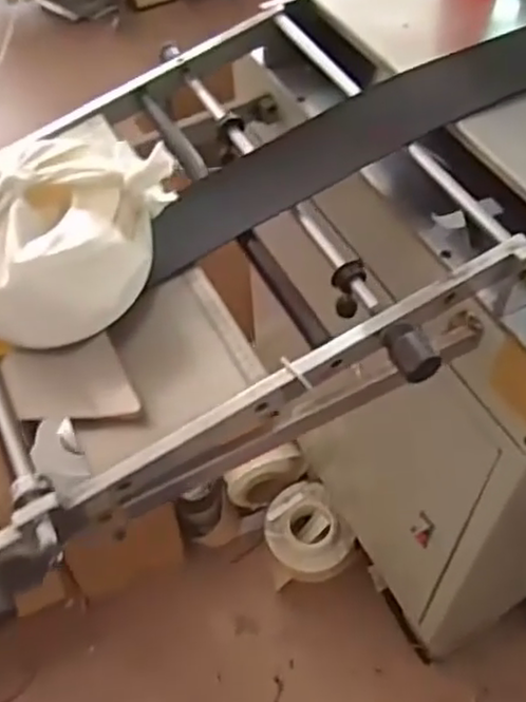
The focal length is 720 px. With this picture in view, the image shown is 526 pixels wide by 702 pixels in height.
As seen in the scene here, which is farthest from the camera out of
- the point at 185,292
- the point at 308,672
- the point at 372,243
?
the point at 308,672

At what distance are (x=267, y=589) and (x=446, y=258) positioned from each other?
3.036 feet

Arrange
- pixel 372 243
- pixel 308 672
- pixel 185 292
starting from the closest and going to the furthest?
pixel 185 292, pixel 372 243, pixel 308 672

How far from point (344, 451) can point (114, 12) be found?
1.964 metres

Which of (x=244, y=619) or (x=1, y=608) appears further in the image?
(x=244, y=619)

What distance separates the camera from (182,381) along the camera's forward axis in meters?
0.565

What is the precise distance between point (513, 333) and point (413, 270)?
0.662 feet

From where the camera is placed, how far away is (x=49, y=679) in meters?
1.315

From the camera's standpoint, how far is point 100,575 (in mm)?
1399

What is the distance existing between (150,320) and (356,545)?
32.30 inches

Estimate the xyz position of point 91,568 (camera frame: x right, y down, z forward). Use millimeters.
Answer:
(-332, 420, 1395)

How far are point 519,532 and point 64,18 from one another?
7.048 feet

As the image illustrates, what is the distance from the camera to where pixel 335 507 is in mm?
1291

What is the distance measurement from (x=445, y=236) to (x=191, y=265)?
0.227 meters

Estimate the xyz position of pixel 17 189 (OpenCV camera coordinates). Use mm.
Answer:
(-184, -121, 543)

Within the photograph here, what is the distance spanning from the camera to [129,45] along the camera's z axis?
100.27 inches

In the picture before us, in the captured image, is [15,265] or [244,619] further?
[244,619]

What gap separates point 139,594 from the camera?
1395 mm

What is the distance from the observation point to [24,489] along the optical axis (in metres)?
0.493

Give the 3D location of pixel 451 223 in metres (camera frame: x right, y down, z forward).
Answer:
(0.168, -0.114, 0.648)

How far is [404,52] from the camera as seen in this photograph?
70.1 centimetres

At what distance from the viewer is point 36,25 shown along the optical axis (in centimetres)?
240.8

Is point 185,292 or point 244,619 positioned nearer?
point 185,292
